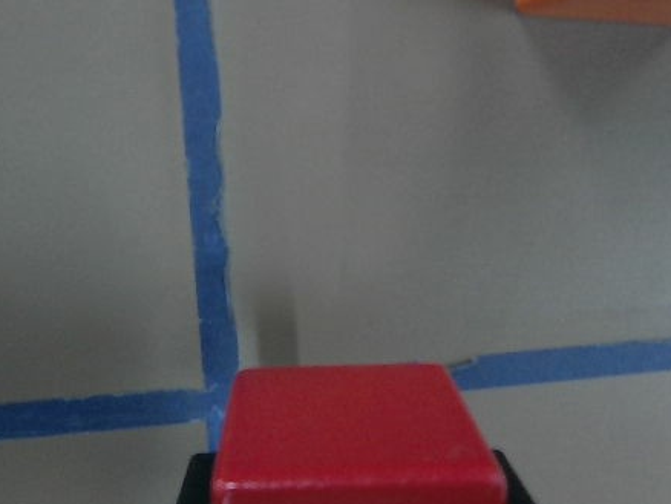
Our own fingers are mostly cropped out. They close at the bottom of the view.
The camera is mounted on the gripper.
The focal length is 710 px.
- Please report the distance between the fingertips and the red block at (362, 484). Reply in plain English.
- The gap from the gripper tips to the red block at (362, 484) is around 1.4 inches.
